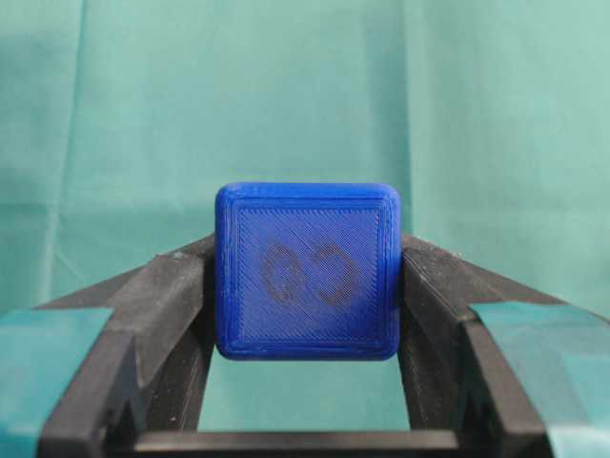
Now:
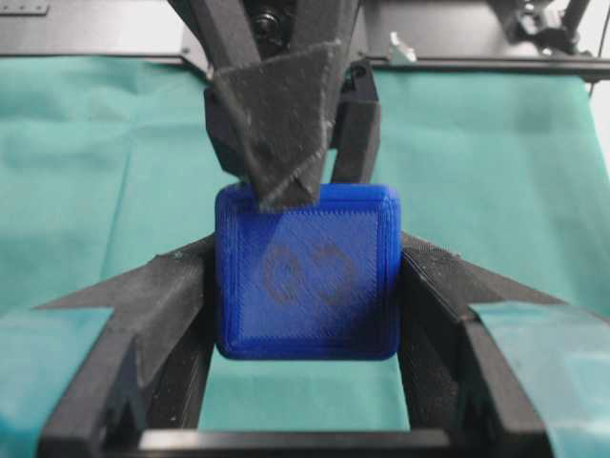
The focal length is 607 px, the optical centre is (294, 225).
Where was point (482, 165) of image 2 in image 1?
out of view
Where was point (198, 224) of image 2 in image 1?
[186, 26]
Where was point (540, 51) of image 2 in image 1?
out of view
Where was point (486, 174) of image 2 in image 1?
out of view
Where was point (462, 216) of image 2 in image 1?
[501, 13]
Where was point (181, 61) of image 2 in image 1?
out of view
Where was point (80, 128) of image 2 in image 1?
out of view
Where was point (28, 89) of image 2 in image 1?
out of view
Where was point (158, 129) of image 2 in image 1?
out of view
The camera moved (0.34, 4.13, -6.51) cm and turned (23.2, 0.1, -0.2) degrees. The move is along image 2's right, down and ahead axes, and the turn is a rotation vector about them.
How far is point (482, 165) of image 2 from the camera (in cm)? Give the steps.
Same point in image 1: out of view, so can't triangulate
Depth ≈ 58.2 cm
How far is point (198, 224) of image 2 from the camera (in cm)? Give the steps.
Same point in image 1: (186, 26)
Lens distortion: small
With the camera's turn undone = (186, 26) rotated by (-23.2, -0.1, 0.2) degrees = (190, 278)
Shift in y = 278 − 224 = 54 px
Pixels from centre = 278 − 225 = 53 px
Depth = (focal length × move down − pixels from centre × move ahead) / shift = (607 × 4.13 − 53 × (-6.51)) / 54 = (2506.91 − (-345.03)) / 54 = 2851.94 / 54 = 52.8 cm
